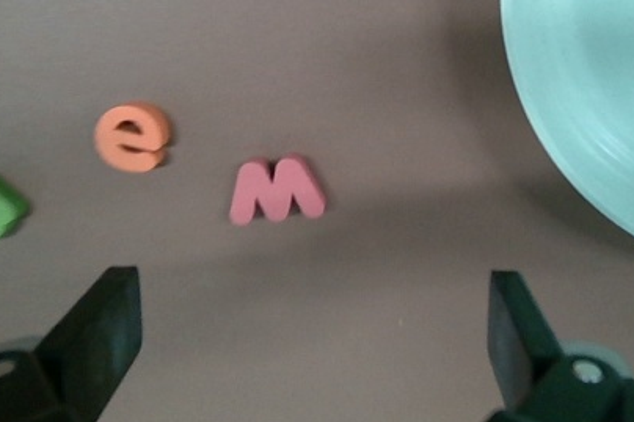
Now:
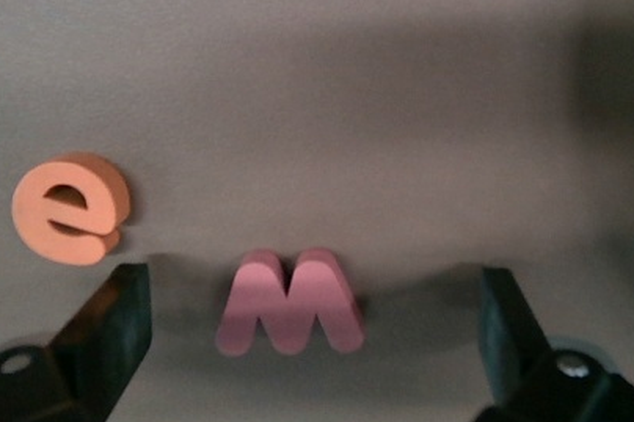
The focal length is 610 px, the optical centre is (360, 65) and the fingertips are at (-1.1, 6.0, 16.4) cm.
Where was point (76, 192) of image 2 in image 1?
[134, 125]
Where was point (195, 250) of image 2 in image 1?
[213, 158]
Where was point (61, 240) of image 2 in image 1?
[127, 157]
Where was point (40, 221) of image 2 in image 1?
[112, 146]
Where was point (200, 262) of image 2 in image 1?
[216, 167]
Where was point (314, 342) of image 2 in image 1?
[293, 212]
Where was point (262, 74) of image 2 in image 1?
[247, 43]
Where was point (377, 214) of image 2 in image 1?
[328, 129]
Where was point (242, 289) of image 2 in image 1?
[243, 182]
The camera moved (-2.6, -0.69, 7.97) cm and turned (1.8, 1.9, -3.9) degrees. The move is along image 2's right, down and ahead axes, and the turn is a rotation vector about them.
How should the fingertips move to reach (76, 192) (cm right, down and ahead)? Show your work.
In image 1: (134, 125)
Lens distortion: small
With the camera's turn undone = (134, 125) rotated by (-1.8, -1.9, 3.9) degrees = (106, 129)
Parallax in y = 129 - 192 = -63 px
Pixels from centre = 129 - 65 = 64 px
Depth = (focal length × move down - pixels from centre × move ahead) / parallax = (610 × (-0.69) - 64 × 7.97) / (-63) = (-420.9 - 510.08) / (-63) = -930.98 / (-63) = 14.8 cm
Right of the camera = (x - centre x) × depth / focal length = (76 - 360) × 14.8 / 610 = -6.9 cm
Down from the camera = (y - centre y) × depth / focal length = (192 - 65) × 14.8 / 610 = 3.1 cm
Offset = (right, down, depth) - fingertips = (-6.9, 3.1, 14.8) - (-1.1, 6.0, 16.4) = (-5.8, -2.9, -1.6) cm
Between the fingers? no
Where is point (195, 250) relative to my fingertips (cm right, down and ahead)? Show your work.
In image 1: (213, 158)
Lens distortion: small
With the camera's turn undone = (213, 158) rotated by (-1.8, -1.9, 3.9) degrees = (184, 168)
Parallax in y = 168 - 250 = -82 px
Pixels from centre = 168 - 65 = 103 px
Depth = (focal length × move down - pixels from centre × move ahead) / parallax = (610 × (-0.69) - 103 × 7.97) / (-82) = (-420.9 - 820.91) / (-82) = -1241.81 / (-82) = 15.1 cm
Right of the camera = (x - centre x) × depth / focal length = (195 - 360) × 15.1 / 610 = -4.1 cm
Down from the camera = (y - centre y) × depth / focal length = (250 - 65) × 15.1 / 610 = 4.6 cm
Offset = (right, down, depth) - fingertips = (-4.1, 4.6, 15.1) - (-1.1, 6.0, 16.4) = (-3.0, -1.4, -1.3) cm
Between the fingers? maybe
